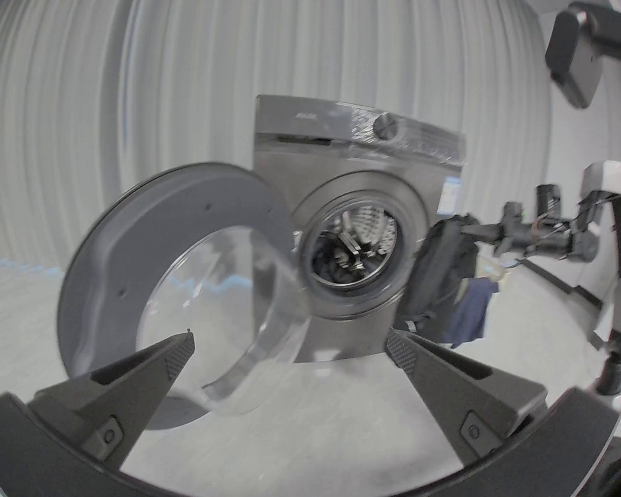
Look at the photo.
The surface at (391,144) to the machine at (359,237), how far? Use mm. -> approximately 501 mm
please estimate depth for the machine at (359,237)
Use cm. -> approximately 89.4 cm
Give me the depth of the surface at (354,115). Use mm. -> approximately 398 mm
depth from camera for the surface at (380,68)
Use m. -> approximately 0.779 m
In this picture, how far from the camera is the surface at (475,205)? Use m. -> approximately 1.270 m
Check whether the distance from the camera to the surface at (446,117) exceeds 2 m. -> no
